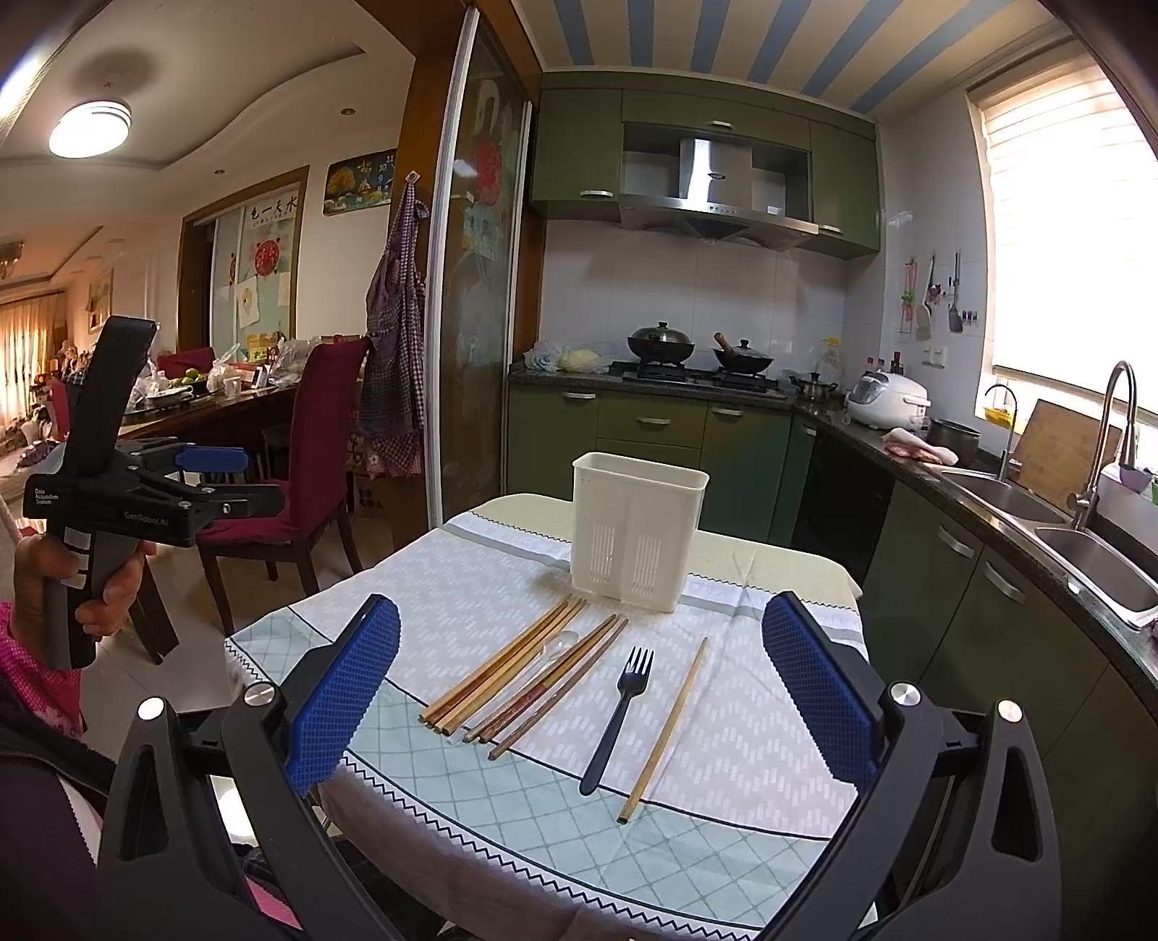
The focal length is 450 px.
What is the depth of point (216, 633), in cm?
118.9
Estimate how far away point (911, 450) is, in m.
0.981
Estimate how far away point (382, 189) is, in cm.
215.7
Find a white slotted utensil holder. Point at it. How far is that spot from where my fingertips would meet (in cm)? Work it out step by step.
Where the fingertips would meet: pixel (579, 601), depth ≈ 12.9 cm
White slotted utensil holder: pixel (635, 530), depth ≈ 47.4 cm
Forward = object depth − fingertip depth = 47.4 − 12.9 = 34.5 cm
Right of the fingertips ≈ 6.4 cm
Down from the fingertips ≈ 2.0 cm
Straight-line distance = √(forward² + right² + down²) = √(34.5² + 6.4² + 2.0²) = 35.1 cm
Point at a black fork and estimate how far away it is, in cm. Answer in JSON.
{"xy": [621, 714], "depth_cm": 34.5}
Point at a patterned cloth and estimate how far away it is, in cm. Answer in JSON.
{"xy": [761, 761], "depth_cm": 28.8}
